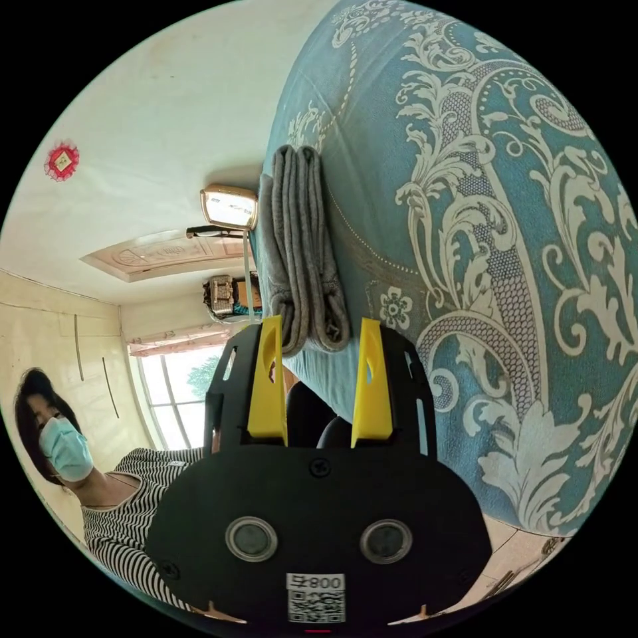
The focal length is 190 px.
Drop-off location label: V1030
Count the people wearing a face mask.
There is one person wearing a face mask.
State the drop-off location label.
V1030
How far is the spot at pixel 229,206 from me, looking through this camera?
0.918 m
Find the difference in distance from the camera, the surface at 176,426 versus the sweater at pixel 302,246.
2.573 m
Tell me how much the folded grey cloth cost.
I can't tell from the photo what the folded grey cloth cost.
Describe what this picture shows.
A black gripper with yellow jaws is in front of a folded grey cloth on a blue patterned bed, while a masked person in a striped top is at the left near a window.
